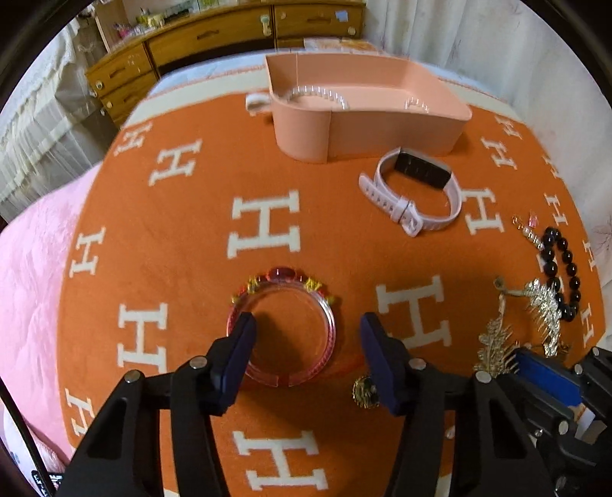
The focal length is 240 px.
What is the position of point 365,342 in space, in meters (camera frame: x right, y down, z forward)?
(0.029, 0.040, 0.104)

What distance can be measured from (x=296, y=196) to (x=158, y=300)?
116mm

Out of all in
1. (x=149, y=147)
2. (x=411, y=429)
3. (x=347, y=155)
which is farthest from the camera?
(x=149, y=147)

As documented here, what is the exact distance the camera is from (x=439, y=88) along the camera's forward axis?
16.6 centimetres

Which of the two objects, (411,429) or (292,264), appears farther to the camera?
(292,264)

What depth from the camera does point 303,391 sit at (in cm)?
11.2

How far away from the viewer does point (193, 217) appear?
0.501 ft

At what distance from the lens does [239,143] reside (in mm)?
179

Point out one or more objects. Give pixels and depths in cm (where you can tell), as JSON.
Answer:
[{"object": "pink quilt", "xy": [27, 275]}, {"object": "pink box", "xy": [367, 134], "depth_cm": 14.8}, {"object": "pink bangle", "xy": [285, 329]}]

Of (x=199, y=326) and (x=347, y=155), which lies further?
(x=347, y=155)

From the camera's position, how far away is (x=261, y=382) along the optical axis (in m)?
0.11

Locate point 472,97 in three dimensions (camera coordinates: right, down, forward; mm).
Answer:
(273, -262, 237)

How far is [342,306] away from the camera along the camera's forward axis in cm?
12.9

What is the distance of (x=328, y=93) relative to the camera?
200mm

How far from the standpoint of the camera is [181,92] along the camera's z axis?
232 millimetres

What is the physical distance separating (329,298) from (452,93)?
0.23m

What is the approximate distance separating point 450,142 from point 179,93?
1.097 feet

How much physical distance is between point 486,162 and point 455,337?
0.618 feet
